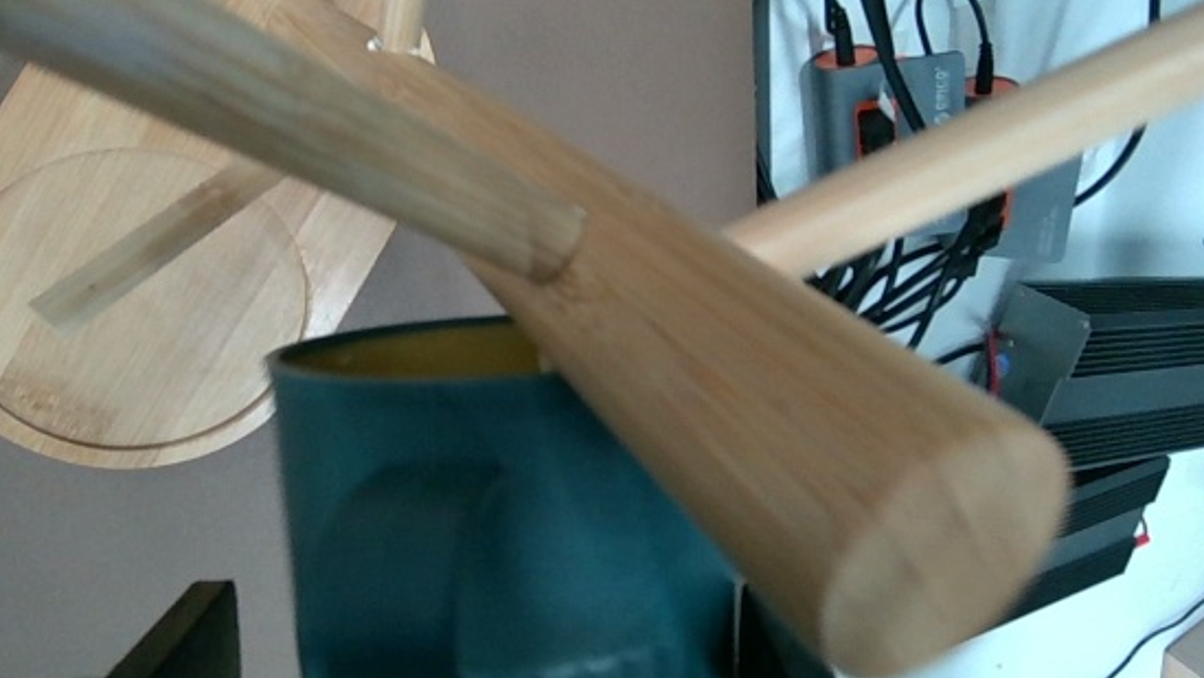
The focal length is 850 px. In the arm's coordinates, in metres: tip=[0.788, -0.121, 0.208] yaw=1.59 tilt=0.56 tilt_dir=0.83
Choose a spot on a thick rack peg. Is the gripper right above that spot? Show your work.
Thick rack peg: pixel (755, 415)
Where the gripper would land: (297, 268)
Gap right in the image ~ 0.001 m
Gap up in the image ~ 0.090 m, after correcting for the viewing angle (in raw pixels, the point is below the landing spot)
Image right, in the arm's axes = (cos(yaw), sin(yaw)) = (cos(1.59), sin(1.59)) = (-0.019, 1.000)
Image up, in the arm's axes = (-sin(yaw), cos(yaw)) = (-1.000, -0.019)
Move = gap right * image right + gap up * image up = 0.001 * (-0.019, 1.000) + 0.090 * (-1.000, -0.019) = (-0.090, -0.001) m
Target = tip + move = (0.788, -0.121) + (-0.090, -0.001) = (0.698, -0.122) m
Distance to move = sqrt((-0.090)**2 + (-0.001)**2) = 0.090 m
Lined up (within 0.02 m)? 0.090 >= 0.02, so no
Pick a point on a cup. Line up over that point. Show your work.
Cup: pixel (490, 589)
Where the gripper would land: (297, 268)
Gap right in the image ~ -0.012 m, after correcting for the viewing angle (in raw pixels, the point is right of the landing spot)
Gap up in the image ~ 0.050 m, after correcting for the viewing angle (in raw pixels, the point is below the landing spot)
Image right, in the arm's axes = (cos(yaw), sin(yaw)) = (cos(1.59), sin(1.59)) = (-0.019, 1.000)
Image up, in the arm's axes = (-sin(yaw), cos(yaw)) = (-1.000, -0.019)
Move = gap right * image right + gap up * image up = -0.012 * (-0.019, 1.000) + 0.050 * (-1.000, -0.019) = (-0.050, -0.013) m
Target = tip + move = (0.788, -0.121) + (-0.050, -0.013) = (0.738, -0.134) m
Distance to move = sqrt((-0.050)**2 + (-0.013)**2) = 0.052 m
Already lined up (within 0.02 m)? 0.052 >= 0.02, so no
